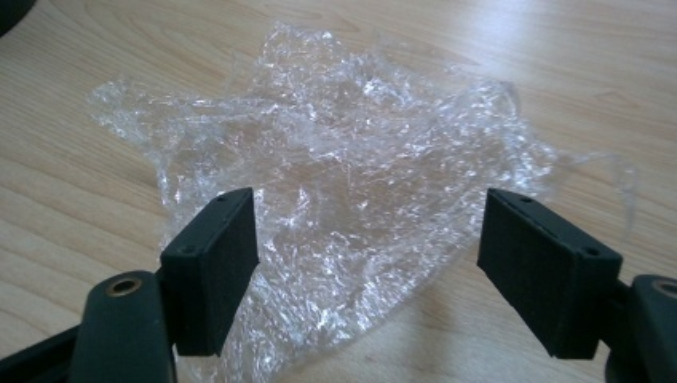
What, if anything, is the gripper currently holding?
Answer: The gripper is not holding anything.
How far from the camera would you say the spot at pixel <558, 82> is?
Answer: The camera is 7.3 inches from the spot at pixel <558, 82>.
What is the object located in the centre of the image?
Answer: It is a crumpled sheet of clear plastic wrap.
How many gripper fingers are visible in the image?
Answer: Two gripper fingers.
